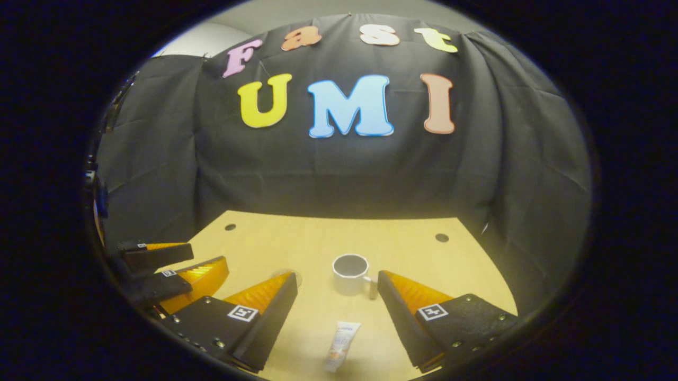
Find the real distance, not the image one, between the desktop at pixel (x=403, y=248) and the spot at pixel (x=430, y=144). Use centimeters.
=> 48.8 cm.
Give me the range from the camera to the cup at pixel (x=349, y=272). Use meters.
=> 0.375 m.
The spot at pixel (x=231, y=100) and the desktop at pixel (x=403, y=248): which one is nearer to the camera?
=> The desktop at pixel (x=403, y=248).
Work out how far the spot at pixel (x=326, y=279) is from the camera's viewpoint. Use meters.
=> 0.398 m.
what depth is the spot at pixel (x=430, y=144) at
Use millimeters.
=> 612 mm.
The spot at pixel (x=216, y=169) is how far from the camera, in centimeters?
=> 78.4 cm.
